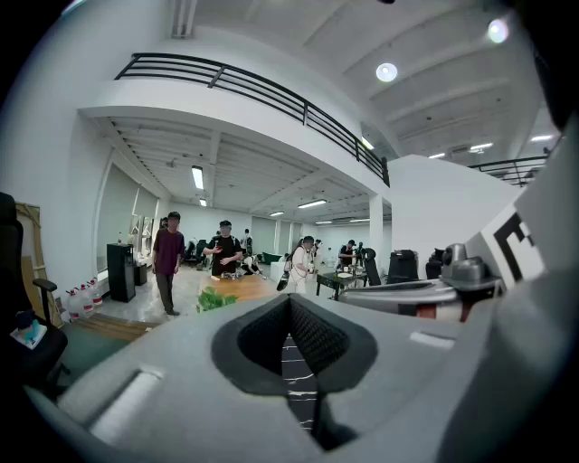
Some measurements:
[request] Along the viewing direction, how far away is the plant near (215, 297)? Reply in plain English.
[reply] Looks like 1.3 feet.
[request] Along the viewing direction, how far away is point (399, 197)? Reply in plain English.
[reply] Looks like 10.8 feet.
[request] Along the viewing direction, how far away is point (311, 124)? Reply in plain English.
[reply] Looks like 7.0 feet.
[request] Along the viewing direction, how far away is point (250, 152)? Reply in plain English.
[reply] Looks like 7.2 feet.
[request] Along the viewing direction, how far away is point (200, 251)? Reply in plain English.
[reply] Looks like 16.1 feet.
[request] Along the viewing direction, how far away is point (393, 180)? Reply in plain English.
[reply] Looks like 11.3 feet.
